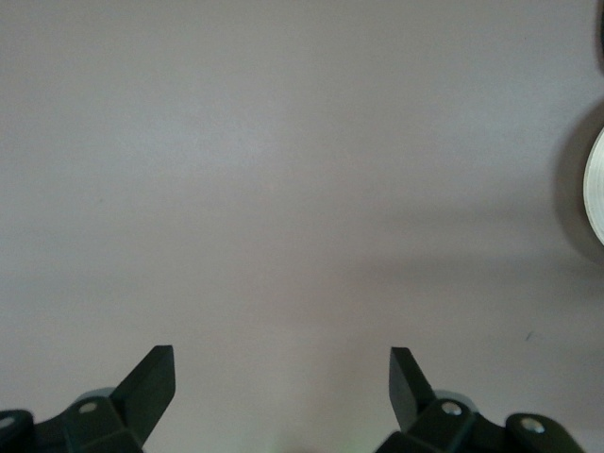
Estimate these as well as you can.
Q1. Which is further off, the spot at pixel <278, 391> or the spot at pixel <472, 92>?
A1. the spot at pixel <278, 391>

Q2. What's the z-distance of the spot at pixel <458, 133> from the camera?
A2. about 56.5 cm

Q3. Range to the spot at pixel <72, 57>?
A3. about 58.0 cm

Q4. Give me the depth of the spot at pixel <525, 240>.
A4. about 58.5 cm

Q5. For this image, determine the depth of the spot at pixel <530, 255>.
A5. about 58.9 cm

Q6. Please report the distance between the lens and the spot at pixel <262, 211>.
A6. about 60.2 cm

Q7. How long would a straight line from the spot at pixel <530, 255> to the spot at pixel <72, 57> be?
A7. about 80.4 cm

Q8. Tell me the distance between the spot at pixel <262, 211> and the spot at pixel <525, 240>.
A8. about 42.7 cm

